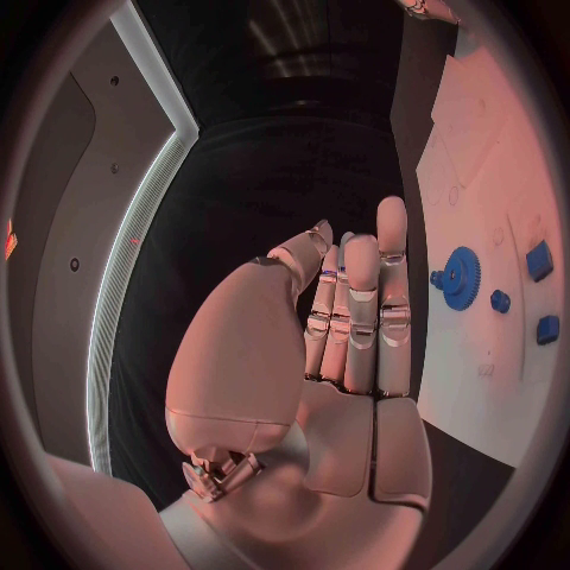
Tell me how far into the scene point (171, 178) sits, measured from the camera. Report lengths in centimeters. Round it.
about 118 cm
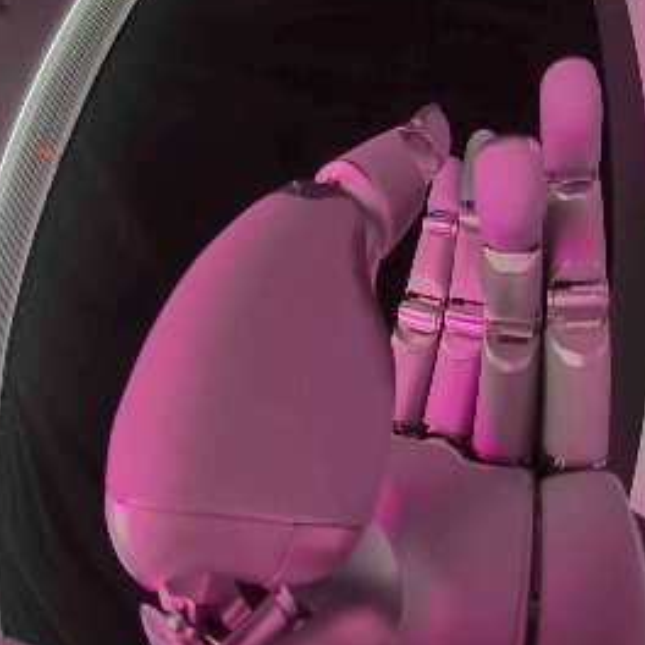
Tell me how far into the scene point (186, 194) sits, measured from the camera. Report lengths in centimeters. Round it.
about 78 cm
